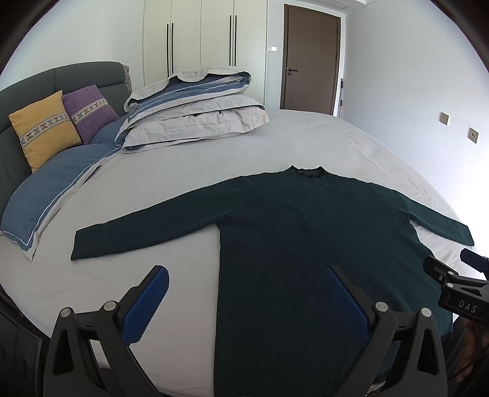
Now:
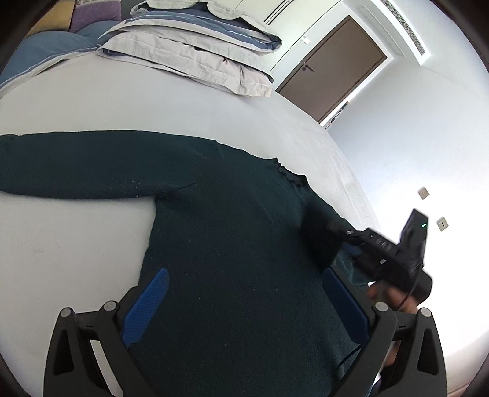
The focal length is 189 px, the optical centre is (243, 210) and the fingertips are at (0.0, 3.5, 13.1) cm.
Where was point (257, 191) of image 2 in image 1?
[283, 194]
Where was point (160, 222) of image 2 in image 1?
[224, 235]
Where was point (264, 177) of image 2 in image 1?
[287, 183]
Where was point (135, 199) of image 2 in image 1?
[204, 228]
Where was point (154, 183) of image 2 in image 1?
[212, 215]
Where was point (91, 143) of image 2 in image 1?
[162, 210]
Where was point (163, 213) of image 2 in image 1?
[224, 230]
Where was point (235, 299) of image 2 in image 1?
[287, 262]
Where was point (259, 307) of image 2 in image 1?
[305, 263]
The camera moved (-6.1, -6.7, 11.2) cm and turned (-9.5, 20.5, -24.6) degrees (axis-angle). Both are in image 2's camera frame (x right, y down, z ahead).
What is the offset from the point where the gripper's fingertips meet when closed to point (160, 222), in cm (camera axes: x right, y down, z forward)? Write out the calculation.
Match in image 1: (224, 235)
Lens distortion: small
With the camera's turn undone = (224, 235) rotated by (9.5, -20.5, 24.6) degrees = (149, 178)
Disparity in y = 178 − 222 = -44 px
Pixels from centre = 178 − 210 = -32 px
Depth = (focal length × move down − pixels from centre × move ahead) / disparity = (189 × (-6.7) − (-32) × 11.2) / (-44) = (-1266.3 − (-358.4)) / (-44) = -907.9 / (-44) = 20.6 cm
Right of the camera ≈ -9.9 cm
Down from the camera ≈ 1.3 cm
Offset = (right, down, depth) − fingertips = (-9.9, 1.3, 20.6) − (0.0, 3.5, 13.1) = (-9.9, -2.2, 7.5) cm
Would the fingertips close on that exact spot? no
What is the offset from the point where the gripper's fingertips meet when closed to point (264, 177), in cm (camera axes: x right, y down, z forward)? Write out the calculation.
Match in image 1: (287, 183)
Lens distortion: small
With the camera's turn undone = (287, 183) rotated by (9.5, -20.5, 24.6) degrees = (235, 159)
Disparity in x = 235 − 264 = -29 px
Pixels from centre = 235 − 243 = -8 px
Depth = (focal length × move right − pixels from centre × move ahead) / disparity = (189 × (-6.1) − (-8) × 11.2) / (-29) = (-1152.9 − (-89.6)) / (-29) = -1063.3 / (-29) = 36.7 cm
Right of the camera ≈ 4.1 cm
Down from the camera ≈ -6.6 cm
Offset = (right, down, depth) − fingertips = (4.1, -6.6, 36.7) − (0.0, 3.5, 13.1) = (4.1, -10.1, 23.6) cm
Would the fingertips close on that exact spot? no
